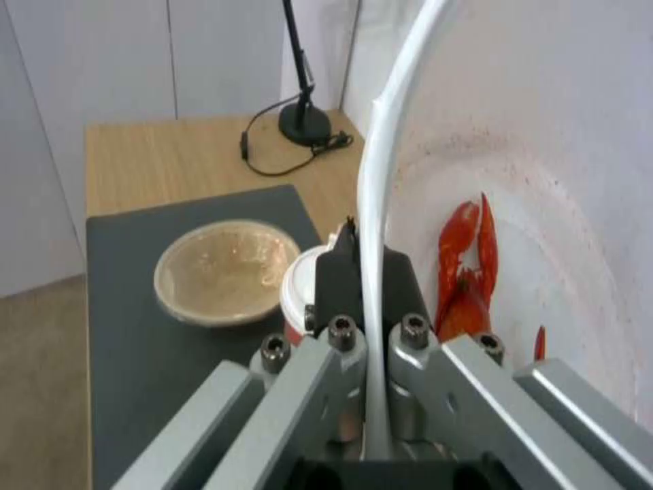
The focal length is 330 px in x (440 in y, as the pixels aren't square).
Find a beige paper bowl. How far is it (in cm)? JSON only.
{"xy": [218, 276], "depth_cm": 53.1}
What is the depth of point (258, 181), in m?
0.738
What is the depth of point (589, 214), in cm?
17.6
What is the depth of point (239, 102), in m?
1.303
